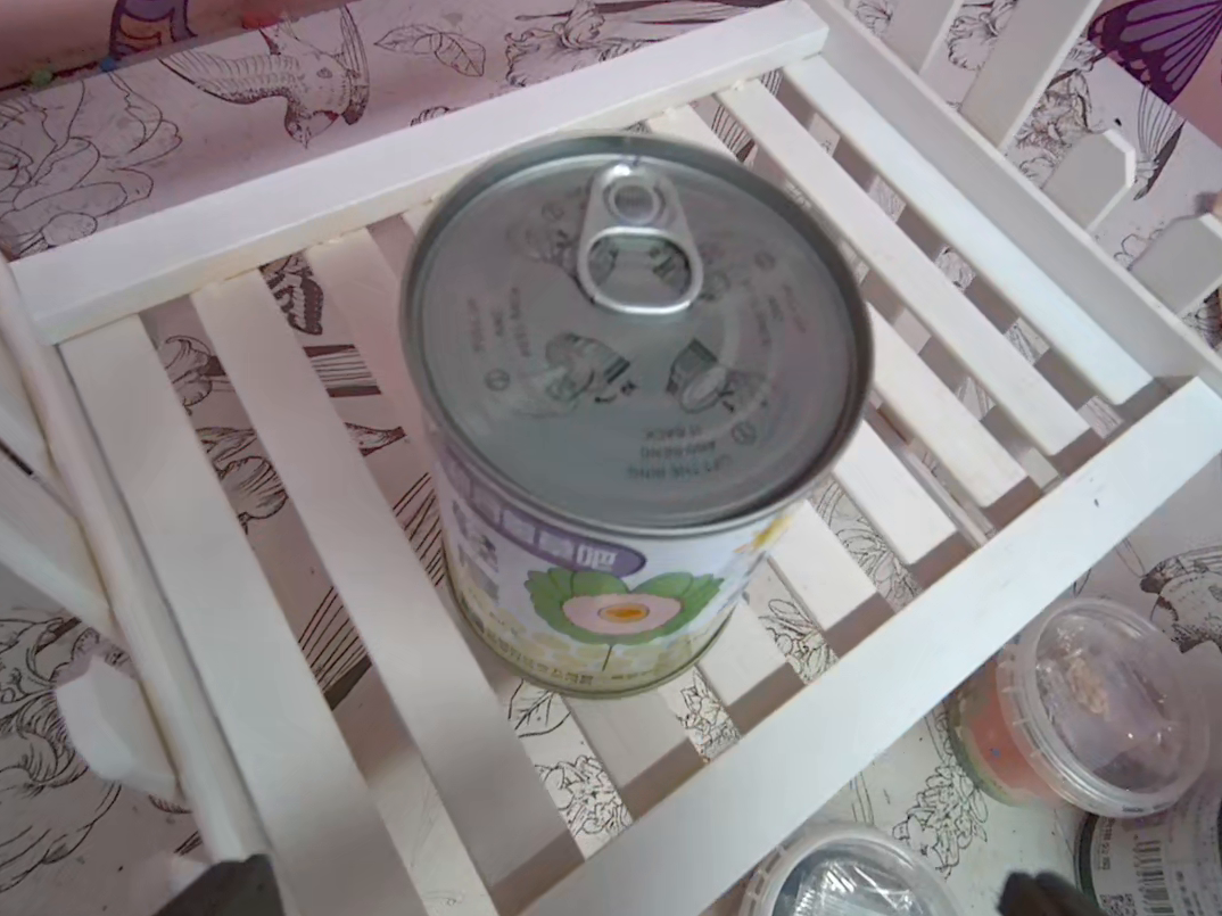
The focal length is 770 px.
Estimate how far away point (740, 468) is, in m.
0.111
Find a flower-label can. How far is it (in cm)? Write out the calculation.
Location: (634, 311)
Endpoints: (433, 447), (869, 363)
Apparent span = √((869 - 433)² + (447 - 363)²) = 444 px
Physical span ≈ 6.9 cm
Depth = focal length · physical span / apparent span = 770 · 6.9 / 444 = 12.0 cm
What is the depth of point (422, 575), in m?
0.181
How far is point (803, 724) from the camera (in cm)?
16.7
